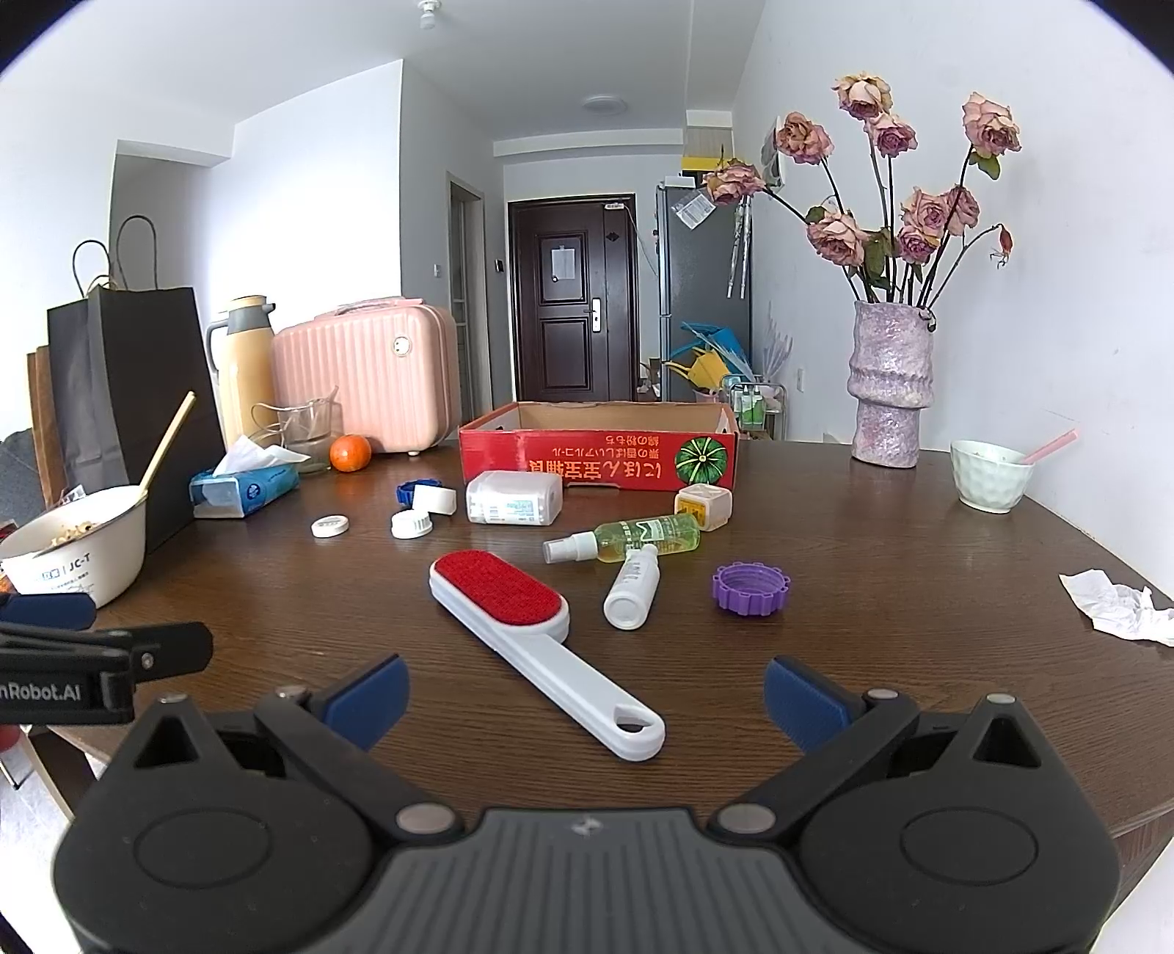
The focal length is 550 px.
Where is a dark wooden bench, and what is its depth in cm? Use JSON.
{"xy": [918, 588], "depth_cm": 37.6}
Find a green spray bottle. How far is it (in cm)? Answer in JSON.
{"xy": [632, 540], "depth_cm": 42.8}
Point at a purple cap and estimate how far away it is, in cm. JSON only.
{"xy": [750, 588], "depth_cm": 35.2}
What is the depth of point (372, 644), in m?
0.335
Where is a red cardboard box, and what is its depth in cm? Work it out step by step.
Location: (599, 452)
Edges: (458, 443), (738, 448)
Size in the image = √((738 - 458)² + (448 - 443)²) = 280 px
Physical size ≈ 32.0 cm
Depth = focal length · physical size / size in the image = 550 · 32.0 / 280 = 62.9 cm
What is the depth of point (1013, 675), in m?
0.260
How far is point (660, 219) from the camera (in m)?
2.819
